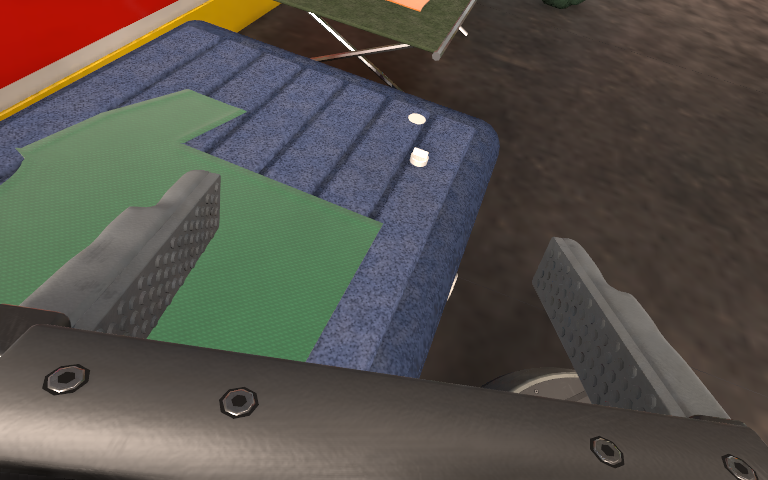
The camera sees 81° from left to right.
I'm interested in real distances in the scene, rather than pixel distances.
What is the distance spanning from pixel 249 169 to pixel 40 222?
0.32m

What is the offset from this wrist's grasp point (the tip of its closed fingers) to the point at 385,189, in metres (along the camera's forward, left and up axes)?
(0.690, -0.002, 0.092)

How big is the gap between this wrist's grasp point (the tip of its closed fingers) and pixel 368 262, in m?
0.56

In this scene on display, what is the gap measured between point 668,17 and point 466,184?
9.957ft

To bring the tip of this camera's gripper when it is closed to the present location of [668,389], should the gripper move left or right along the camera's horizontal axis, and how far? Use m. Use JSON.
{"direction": "right", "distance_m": 0.060}

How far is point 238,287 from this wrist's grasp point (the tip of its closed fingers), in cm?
53.8

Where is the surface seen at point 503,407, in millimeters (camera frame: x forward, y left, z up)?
(65, -17, -24)

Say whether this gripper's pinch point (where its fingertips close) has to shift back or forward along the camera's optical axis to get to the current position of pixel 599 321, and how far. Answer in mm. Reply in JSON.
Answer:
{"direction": "back", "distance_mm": 35}

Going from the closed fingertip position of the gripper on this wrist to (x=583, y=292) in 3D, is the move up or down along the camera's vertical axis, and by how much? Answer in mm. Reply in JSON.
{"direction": "down", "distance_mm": 18}

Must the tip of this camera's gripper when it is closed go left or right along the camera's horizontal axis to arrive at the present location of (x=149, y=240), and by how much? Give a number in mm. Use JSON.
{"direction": "left", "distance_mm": 55}

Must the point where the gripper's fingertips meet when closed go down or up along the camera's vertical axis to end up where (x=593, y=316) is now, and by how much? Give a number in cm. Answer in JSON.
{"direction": "down", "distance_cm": 2.4}

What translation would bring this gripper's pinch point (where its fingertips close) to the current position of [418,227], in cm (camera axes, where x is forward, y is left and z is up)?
(62.7, -5.9, 1.9)

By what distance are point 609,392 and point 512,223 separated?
1.37m

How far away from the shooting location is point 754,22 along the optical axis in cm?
321.2

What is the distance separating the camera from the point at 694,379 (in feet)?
0.33

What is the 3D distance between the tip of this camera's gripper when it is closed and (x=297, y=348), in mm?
481

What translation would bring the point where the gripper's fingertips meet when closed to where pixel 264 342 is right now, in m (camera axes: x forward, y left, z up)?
(0.442, 0.159, -0.139)

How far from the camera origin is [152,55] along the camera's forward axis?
996 mm

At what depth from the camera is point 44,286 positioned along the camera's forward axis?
0.277ft

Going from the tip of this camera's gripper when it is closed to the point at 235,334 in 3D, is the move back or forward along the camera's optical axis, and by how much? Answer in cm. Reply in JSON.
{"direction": "forward", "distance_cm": 44.3}
